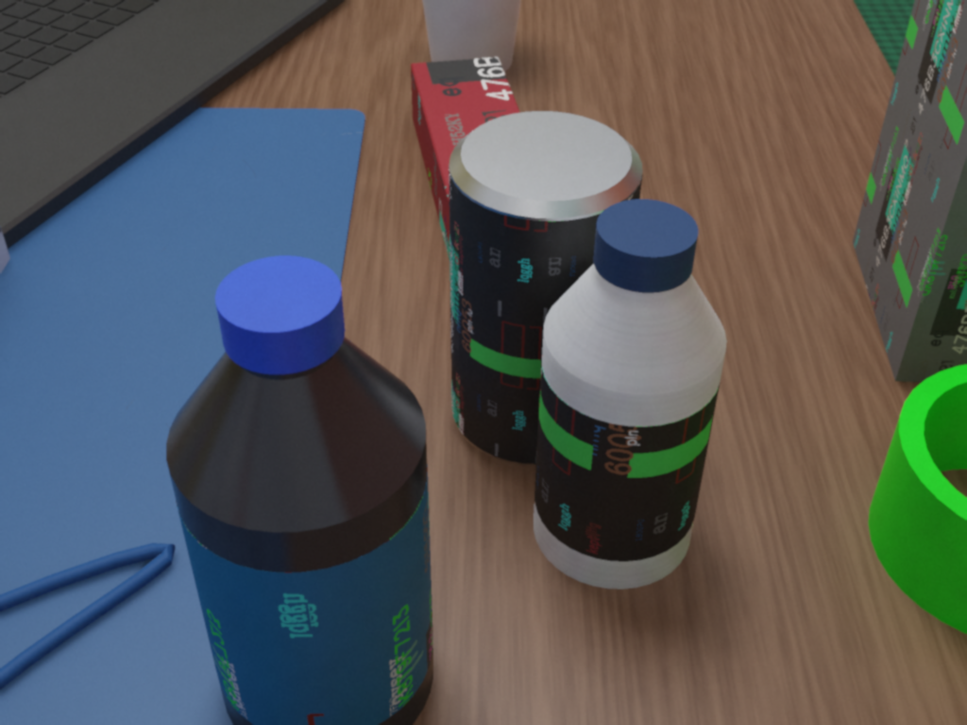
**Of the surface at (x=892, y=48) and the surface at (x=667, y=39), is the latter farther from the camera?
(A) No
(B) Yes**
(A)

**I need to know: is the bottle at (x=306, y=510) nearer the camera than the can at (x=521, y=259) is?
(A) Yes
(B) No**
(A)

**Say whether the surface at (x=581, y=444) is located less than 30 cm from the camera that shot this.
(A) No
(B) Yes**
(A)

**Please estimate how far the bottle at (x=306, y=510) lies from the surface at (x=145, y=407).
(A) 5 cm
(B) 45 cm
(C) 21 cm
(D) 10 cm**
(C)

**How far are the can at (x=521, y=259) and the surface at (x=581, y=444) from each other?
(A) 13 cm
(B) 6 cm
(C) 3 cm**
(B)

